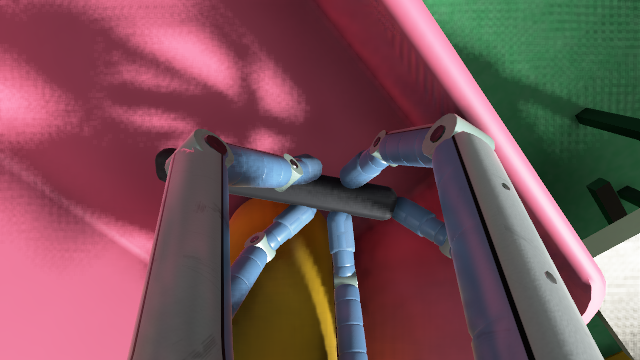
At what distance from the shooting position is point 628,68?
92.6 cm

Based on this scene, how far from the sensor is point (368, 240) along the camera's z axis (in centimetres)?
26.2

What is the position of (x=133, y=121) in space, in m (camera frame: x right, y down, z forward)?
(-0.155, -0.049, 0.236)

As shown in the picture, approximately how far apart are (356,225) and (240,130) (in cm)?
13.9

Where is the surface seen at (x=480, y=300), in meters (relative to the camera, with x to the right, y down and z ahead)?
(0.025, 0.019, 0.044)

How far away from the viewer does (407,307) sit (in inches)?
7.12

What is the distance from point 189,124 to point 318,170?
0.143 meters

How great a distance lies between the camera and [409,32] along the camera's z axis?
7.5 cm

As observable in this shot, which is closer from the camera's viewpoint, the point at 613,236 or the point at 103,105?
the point at 103,105

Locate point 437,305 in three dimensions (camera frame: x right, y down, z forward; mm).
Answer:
(69, 74, 167)

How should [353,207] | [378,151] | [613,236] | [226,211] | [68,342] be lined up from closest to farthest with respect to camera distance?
[226,211] → [378,151] → [353,207] → [68,342] → [613,236]

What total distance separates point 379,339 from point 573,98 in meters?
1.200

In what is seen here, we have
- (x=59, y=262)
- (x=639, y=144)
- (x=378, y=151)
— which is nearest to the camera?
(x=378, y=151)

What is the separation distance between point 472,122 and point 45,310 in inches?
11.71

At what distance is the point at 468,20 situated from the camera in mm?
872

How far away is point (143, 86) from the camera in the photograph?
0.225 meters

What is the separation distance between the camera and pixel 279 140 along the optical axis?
0.795 feet

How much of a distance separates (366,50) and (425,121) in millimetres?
52

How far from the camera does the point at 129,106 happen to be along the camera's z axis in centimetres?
23.1

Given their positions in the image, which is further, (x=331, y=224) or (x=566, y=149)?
(x=566, y=149)

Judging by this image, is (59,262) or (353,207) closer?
(353,207)

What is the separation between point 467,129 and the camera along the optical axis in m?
0.076

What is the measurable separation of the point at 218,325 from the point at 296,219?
0.382 feet
